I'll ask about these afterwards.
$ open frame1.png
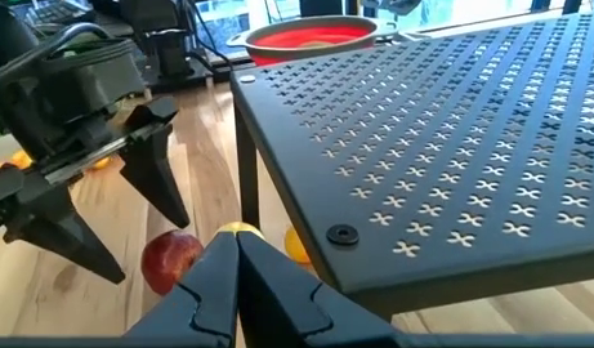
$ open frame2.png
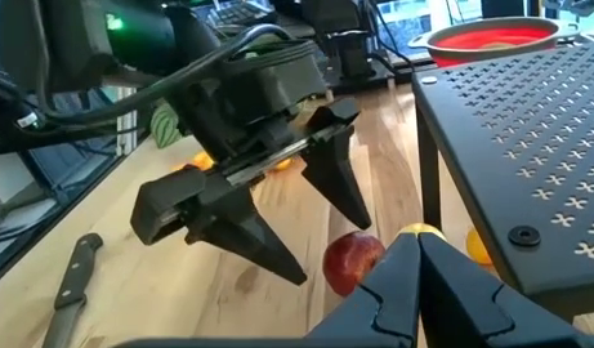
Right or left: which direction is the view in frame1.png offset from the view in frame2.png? Right
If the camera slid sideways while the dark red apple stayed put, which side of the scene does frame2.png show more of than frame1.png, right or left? Left
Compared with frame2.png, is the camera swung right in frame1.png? Yes
